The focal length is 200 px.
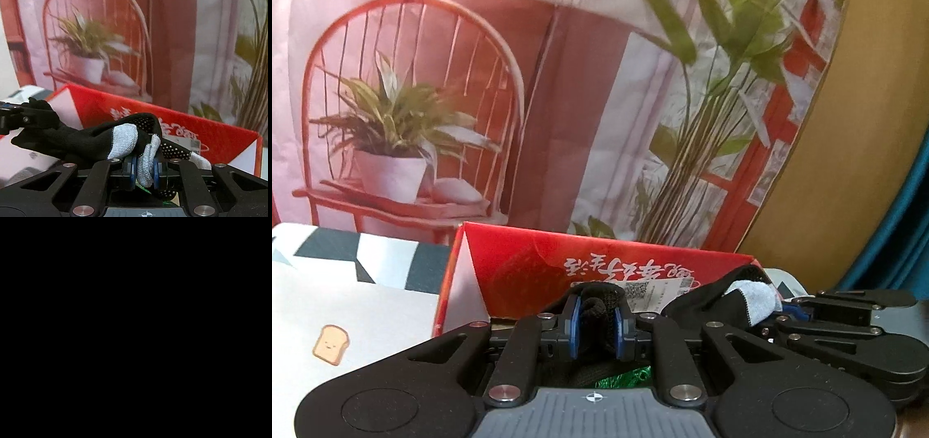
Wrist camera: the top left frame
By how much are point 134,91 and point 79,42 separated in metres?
0.24

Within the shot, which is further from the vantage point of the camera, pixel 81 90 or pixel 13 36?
pixel 13 36

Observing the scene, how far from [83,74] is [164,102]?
11.98 inches

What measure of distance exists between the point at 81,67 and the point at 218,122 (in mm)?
553

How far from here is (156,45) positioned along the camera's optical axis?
510mm

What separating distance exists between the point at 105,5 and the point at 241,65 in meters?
0.39

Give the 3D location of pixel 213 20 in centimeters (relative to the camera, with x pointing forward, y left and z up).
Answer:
(40.5, -17.6, 19.8)

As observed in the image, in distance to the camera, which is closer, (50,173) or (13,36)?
(50,173)

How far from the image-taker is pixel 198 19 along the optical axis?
0.42 m

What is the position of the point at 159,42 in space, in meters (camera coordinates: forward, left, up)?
(0.502, -0.064, 0.168)

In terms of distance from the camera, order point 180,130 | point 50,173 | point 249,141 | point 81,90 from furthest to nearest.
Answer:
point 81,90
point 180,130
point 249,141
point 50,173

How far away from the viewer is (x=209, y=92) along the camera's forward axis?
1.681 ft

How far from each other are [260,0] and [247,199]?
43.2cm

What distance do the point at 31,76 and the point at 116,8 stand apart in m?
0.60

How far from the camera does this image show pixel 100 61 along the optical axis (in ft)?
2.07

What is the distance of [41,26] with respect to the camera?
672mm

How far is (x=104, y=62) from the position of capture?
24.57 inches

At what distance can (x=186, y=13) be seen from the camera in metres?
0.43

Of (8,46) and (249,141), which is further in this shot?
(8,46)

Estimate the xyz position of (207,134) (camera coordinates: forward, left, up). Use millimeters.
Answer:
(260, -98, -36)

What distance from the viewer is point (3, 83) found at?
109.1 centimetres

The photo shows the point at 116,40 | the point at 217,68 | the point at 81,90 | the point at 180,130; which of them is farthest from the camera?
the point at 116,40

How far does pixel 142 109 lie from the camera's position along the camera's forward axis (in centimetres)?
29.6
